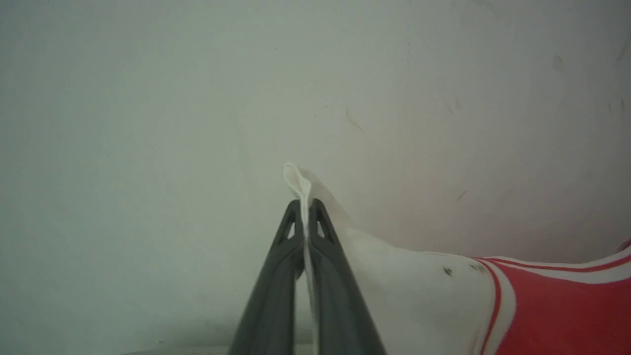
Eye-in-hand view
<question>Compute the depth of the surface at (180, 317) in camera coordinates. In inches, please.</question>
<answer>Close to 16.2in.</answer>
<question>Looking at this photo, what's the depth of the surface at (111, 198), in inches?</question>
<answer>It's 12.9in away.</answer>
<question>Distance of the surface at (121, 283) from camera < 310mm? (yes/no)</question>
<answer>No.</answer>
